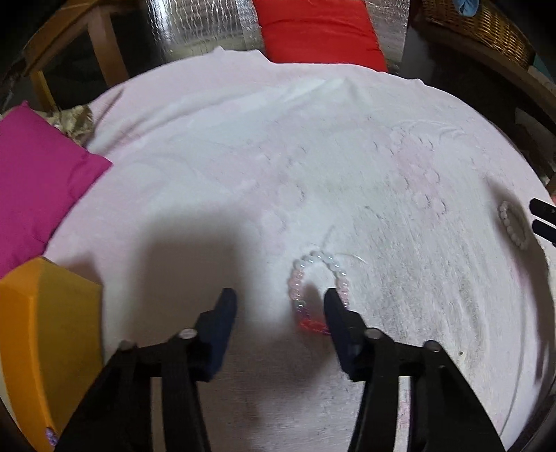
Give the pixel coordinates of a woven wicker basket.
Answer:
(487, 27)

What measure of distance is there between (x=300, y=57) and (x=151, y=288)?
63.0 cm

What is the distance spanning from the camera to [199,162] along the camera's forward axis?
0.667 feet

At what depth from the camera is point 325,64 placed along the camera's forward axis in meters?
0.365

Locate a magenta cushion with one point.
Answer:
(38, 181)

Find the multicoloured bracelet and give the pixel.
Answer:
[306, 283]

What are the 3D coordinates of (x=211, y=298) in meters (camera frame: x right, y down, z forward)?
(-0.043, 0.039, 0.131)

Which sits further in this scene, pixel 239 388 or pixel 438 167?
pixel 438 167

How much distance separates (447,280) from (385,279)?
0.177 ft

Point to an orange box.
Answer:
[41,333]

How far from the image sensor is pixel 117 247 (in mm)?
156

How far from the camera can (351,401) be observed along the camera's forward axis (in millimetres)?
93

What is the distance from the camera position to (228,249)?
0.148 m

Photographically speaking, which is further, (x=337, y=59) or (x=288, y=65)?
(x=337, y=59)

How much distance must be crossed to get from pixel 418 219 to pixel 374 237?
0.153ft

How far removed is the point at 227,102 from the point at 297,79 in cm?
14.8

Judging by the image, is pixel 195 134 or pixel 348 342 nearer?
pixel 348 342

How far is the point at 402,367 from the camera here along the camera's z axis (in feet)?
0.209

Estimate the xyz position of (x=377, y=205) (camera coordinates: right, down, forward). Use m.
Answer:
(0.080, -0.027, 0.158)

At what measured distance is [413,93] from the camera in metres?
0.307

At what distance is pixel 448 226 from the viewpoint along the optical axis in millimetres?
141
